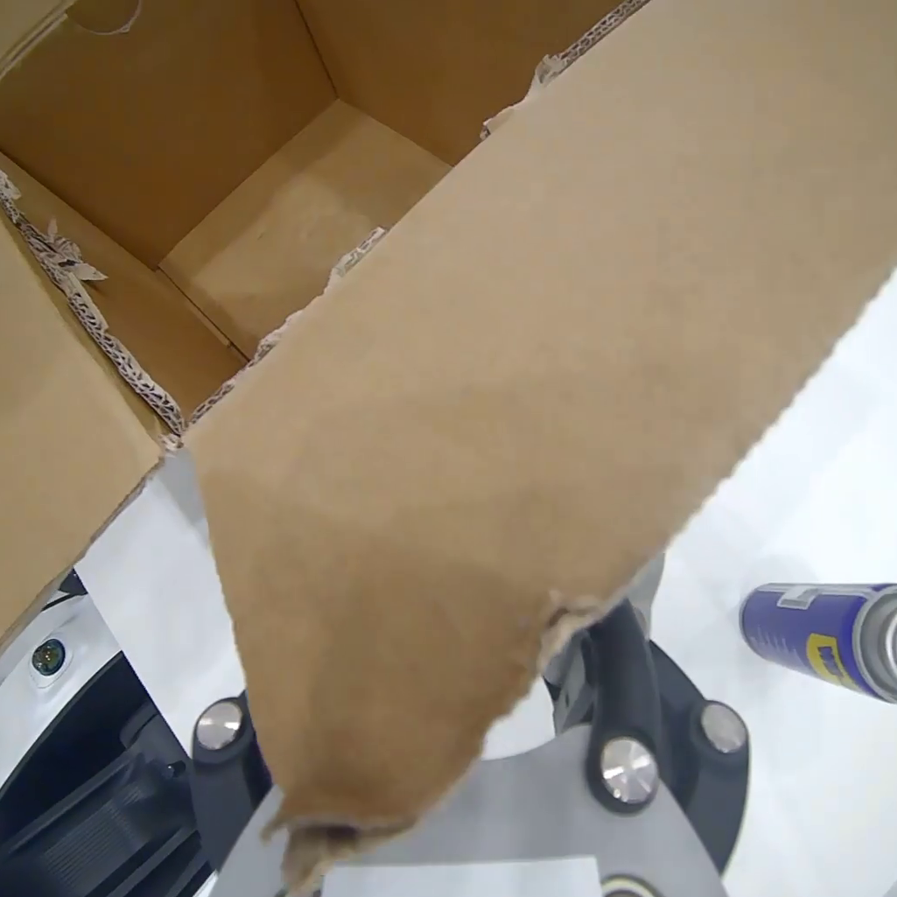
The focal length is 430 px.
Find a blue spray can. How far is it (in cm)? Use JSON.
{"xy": [853, 642], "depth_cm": 14.8}
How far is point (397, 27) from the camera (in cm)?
23.5
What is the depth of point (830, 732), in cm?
21.6
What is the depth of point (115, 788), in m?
0.552
